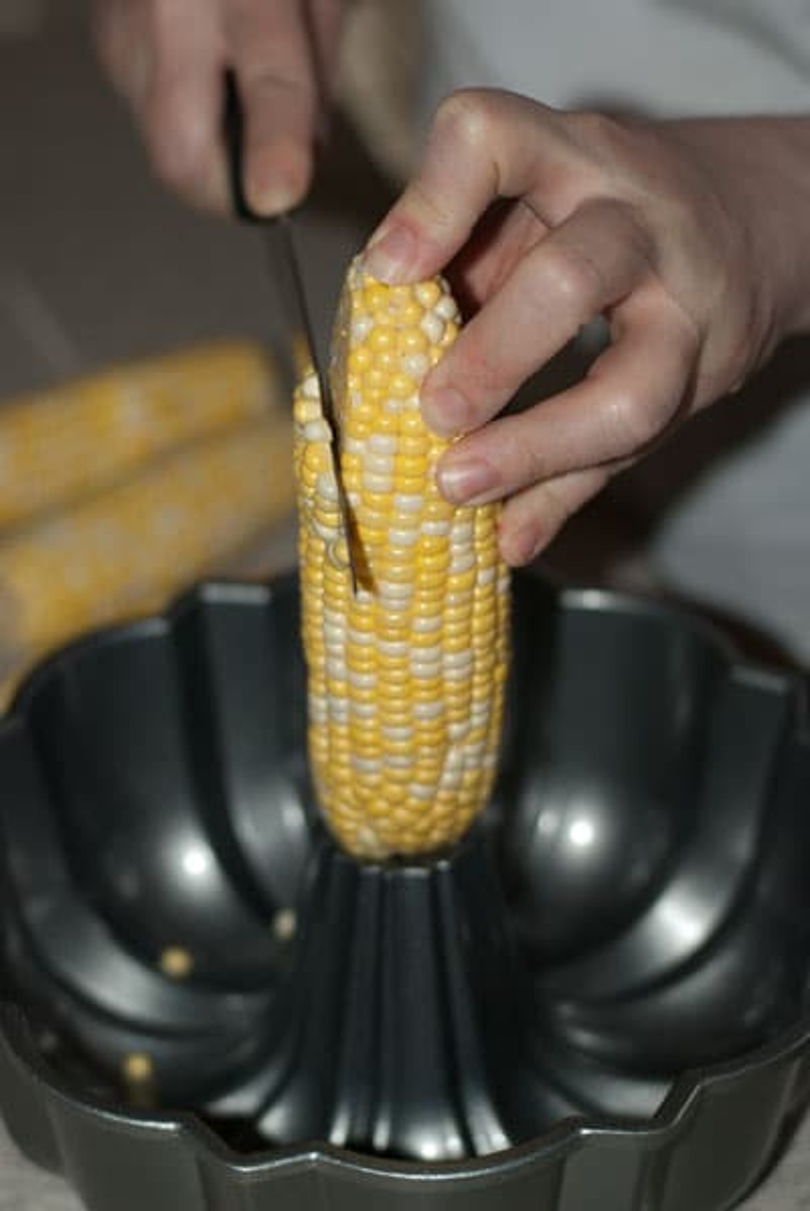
1. Between the black knife handle near [235, 148] and pixel [215, 596], what's the distance? Answer in a sentence.
The direct distance between the black knife handle near [235, 148] and pixel [215, 596] works out to 0.13 meters.
2. Quick one: depth of pixel [594, 752]? Answer in a sentence.
The z-distance from the camera to pixel [594, 752] is 0.74 meters.
3. At what distance from the camera does the black knife handle appear? Answer in a sentence.
The camera sees the black knife handle at a depth of 0.75 meters.
4. Work out how far pixel [509, 19] is from the camera's viewpoint. Answer in a sentence.
In this image, the depth of pixel [509, 19] is roughly 0.90 meters.
5. How far does pixel [586, 239] lie from the point of view of this shot? Answer in a sentence.
From where the picture was taken, pixel [586, 239] is about 0.58 meters away.
